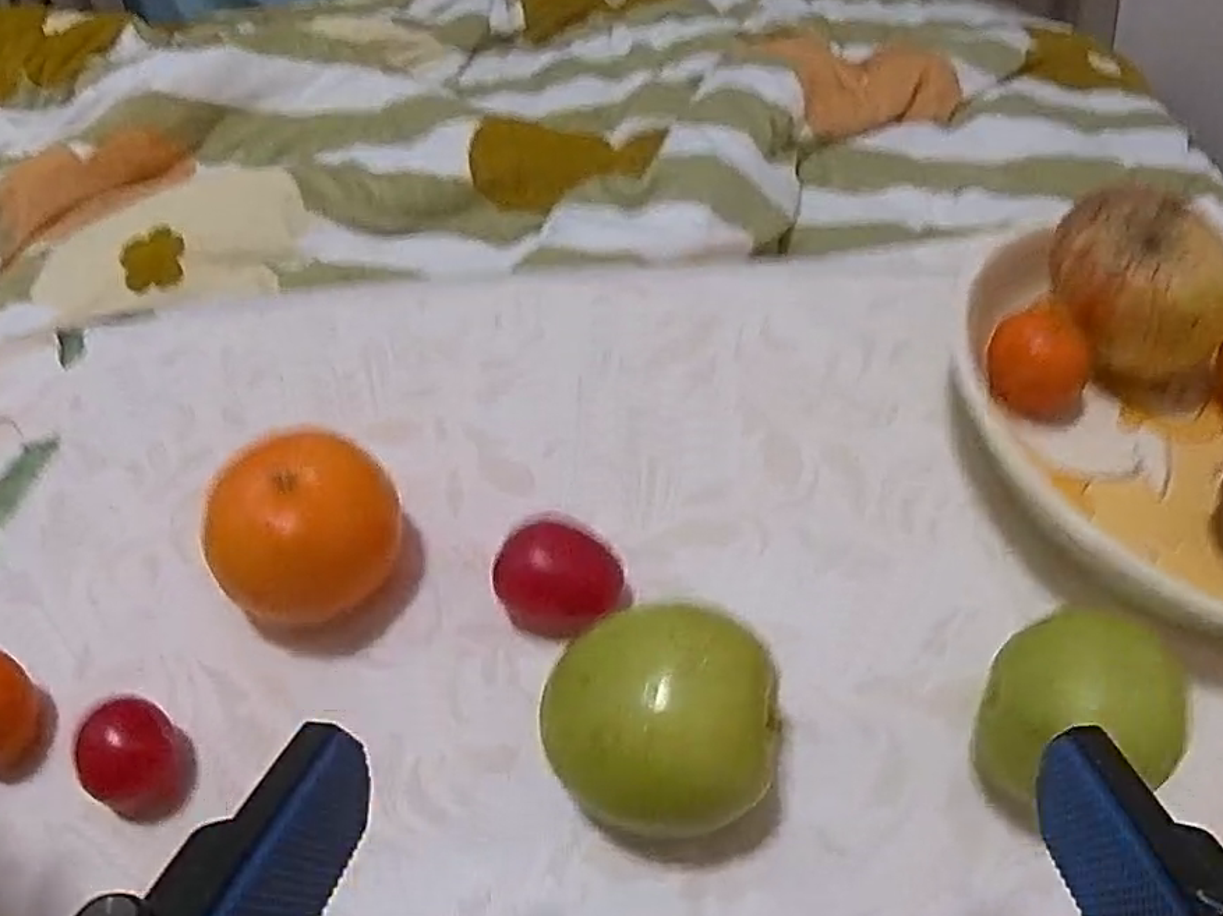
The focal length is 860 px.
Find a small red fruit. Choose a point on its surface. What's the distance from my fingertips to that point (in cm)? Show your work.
Where the fingertips would meet: at (702, 739), depth ≈ 12.9 cm
Small red fruit: at (558, 579), depth ≈ 22.0 cm
Forward = object depth − fingertip depth = 22.0 − 12.9 = 9.1 cm
Right of the fingertips ≈ -3.6 cm
Down from the fingertips ≈ -1.7 cm
Straight-line distance = √(forward² + right² + down²) = √(9.1² + (-3.6)² + (-1.7)²) = 9.9 cm
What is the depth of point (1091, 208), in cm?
26.7
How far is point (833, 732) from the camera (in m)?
0.21
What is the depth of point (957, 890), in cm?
18.7
